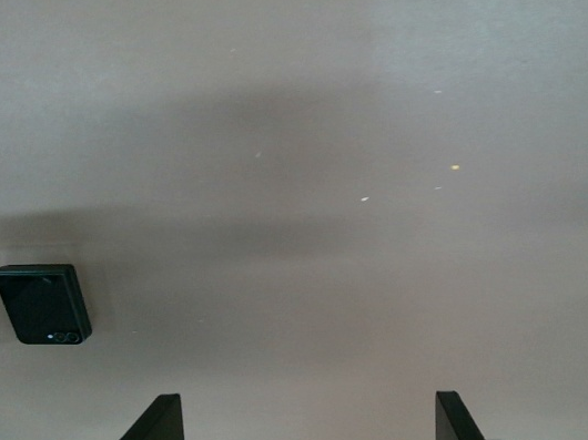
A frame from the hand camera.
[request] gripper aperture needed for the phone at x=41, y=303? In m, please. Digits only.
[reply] 0.076
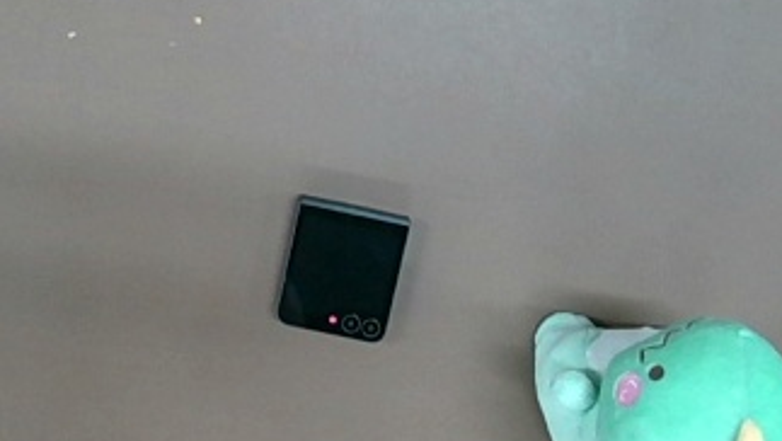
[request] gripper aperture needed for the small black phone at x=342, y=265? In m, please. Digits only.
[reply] 0.070
